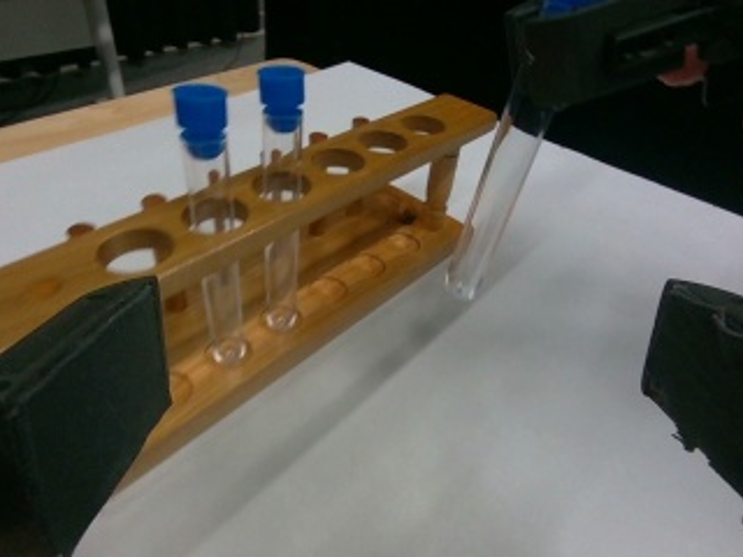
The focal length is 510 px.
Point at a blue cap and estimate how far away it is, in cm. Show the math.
Position in the image: (279, 77)
Edge pixels: (280, 66), (280, 131)
Apparent size = 131 - 66 = 65 px
True size ≈ 2.1 cm
Distance from the camera = focal length × true size / apparent size = 510 × 2.1 / 65 = 16.5 cm
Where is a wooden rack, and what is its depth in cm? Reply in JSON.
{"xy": [379, 235], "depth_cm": 29.2}
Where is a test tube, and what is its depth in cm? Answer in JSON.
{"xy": [203, 98], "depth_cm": 14.9}
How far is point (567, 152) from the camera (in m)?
0.44
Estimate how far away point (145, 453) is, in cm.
18.4
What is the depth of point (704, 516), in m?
0.20
